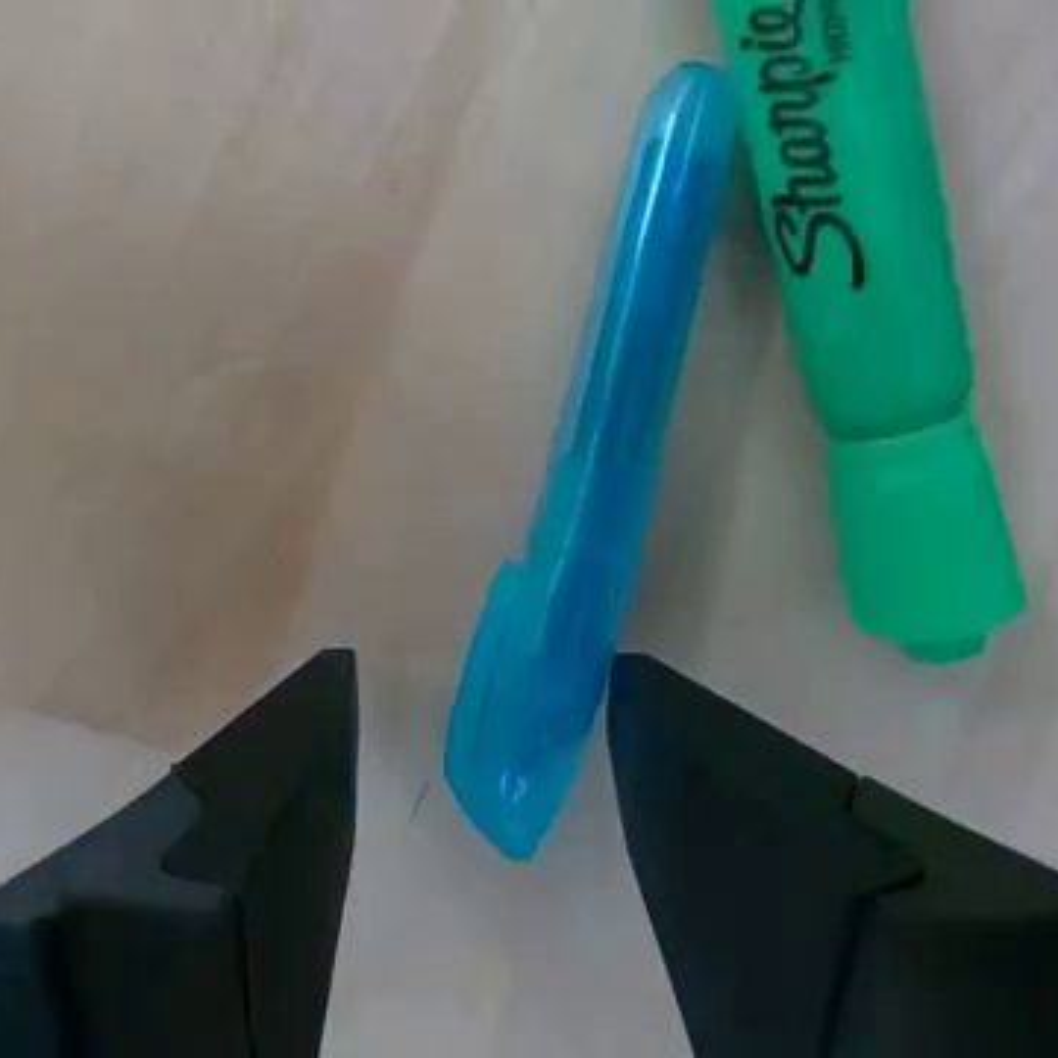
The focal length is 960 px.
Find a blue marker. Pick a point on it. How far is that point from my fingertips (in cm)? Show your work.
Where the fingertips would meet: pixel (500, 705), depth: about 11.0 cm
Blue marker: pixel (577, 601), depth: about 10.6 cm
Ahead = object depth - fingertip depth = 10.6 - 11.0 = -0.4 cm
Right of the fingertips: about 0.8 cm
Down from the fingertips: about -1.2 cm
Distance = sqrt(ahead^2 + right^2 + down^2) = sqrt((-0.4)^2 + 0.8^2 + (-1.2)^2) = 1.5 cm
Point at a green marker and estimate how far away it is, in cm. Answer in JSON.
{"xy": [871, 324], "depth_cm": 9.7}
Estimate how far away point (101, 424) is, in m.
0.11
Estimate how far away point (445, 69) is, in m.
0.10
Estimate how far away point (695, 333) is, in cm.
11.2
